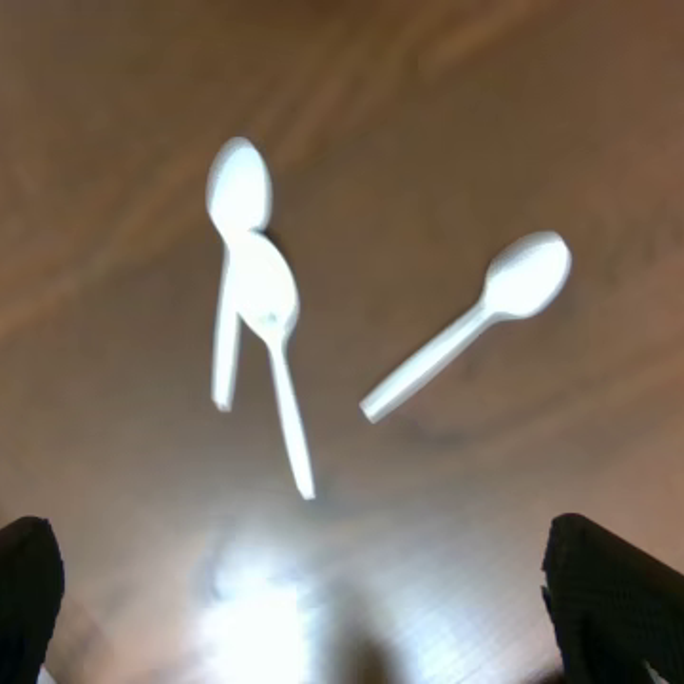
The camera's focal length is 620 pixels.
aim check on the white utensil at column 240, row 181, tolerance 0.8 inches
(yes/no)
no
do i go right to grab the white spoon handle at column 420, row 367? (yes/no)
yes
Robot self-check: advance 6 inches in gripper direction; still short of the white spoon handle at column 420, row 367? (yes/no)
yes
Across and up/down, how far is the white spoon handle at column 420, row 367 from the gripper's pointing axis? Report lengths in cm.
right 8.2 centimeters, down 11.1 centimeters
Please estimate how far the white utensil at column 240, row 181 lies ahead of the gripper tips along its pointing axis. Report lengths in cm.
32.8 centimeters
